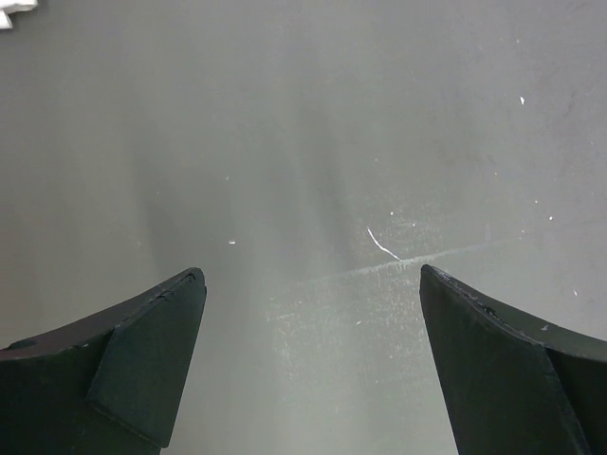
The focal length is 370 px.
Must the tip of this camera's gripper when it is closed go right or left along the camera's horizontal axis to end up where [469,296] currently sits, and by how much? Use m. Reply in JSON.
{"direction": "right", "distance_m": 0.046}

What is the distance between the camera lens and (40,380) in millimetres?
61

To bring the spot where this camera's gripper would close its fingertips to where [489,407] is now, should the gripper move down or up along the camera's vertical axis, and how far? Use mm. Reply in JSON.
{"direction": "down", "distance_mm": 25}

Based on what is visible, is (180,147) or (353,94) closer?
(180,147)

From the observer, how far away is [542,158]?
32.5cm

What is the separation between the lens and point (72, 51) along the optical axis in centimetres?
26.5

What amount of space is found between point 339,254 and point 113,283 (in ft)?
0.564

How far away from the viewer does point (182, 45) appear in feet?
0.906

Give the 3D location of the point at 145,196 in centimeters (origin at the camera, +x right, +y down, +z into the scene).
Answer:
(-12.1, -2.3, 27.4)

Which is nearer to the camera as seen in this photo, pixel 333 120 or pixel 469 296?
pixel 469 296

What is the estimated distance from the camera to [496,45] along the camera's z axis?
1.036 feet

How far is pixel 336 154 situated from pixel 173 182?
5.03 inches

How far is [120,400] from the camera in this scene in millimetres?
85

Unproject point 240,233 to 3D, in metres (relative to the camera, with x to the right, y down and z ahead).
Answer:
(-0.052, 0.004, 0.286)

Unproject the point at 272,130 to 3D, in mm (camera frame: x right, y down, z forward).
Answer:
(-28, -76, 288)

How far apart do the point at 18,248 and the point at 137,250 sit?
0.265ft

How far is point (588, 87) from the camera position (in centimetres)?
33.0

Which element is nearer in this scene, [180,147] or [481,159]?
[180,147]

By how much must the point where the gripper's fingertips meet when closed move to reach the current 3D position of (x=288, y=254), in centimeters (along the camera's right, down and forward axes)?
(-1.6, 0.2, 14.3)

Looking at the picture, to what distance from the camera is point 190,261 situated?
28.0 centimetres

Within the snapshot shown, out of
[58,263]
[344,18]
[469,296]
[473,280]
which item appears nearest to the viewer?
[469,296]

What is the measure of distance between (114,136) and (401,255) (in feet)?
0.786

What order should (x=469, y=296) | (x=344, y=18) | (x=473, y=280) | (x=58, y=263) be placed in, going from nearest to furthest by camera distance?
(x=469, y=296), (x=58, y=263), (x=344, y=18), (x=473, y=280)

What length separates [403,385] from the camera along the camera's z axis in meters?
0.307

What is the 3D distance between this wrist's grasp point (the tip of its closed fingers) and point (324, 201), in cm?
15.3

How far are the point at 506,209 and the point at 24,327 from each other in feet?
1.282

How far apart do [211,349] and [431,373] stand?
182 mm
